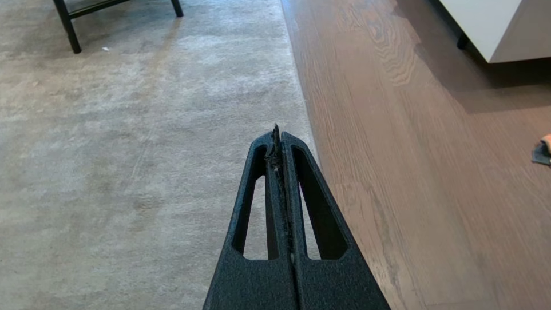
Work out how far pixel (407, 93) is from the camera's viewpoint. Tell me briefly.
1.108 meters or so.
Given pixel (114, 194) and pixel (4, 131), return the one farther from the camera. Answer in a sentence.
Pixel (4, 131) is the more distant one.
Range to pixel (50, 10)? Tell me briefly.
1.461 meters or so.
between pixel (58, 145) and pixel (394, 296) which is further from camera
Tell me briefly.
Pixel (58, 145), by depth.
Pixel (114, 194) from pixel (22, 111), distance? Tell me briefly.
Approximately 0.488 meters.
